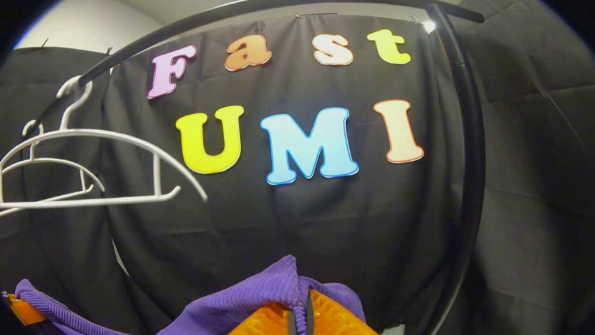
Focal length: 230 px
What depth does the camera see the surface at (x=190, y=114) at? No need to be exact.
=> Roughly 93 cm.
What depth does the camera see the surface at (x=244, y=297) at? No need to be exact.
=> Roughly 11 cm.
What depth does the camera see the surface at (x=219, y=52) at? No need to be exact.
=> Roughly 96 cm.
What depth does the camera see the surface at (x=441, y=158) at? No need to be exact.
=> Roughly 81 cm.
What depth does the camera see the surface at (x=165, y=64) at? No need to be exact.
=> Roughly 95 cm.
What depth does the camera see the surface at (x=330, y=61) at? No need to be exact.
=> Roughly 92 cm.
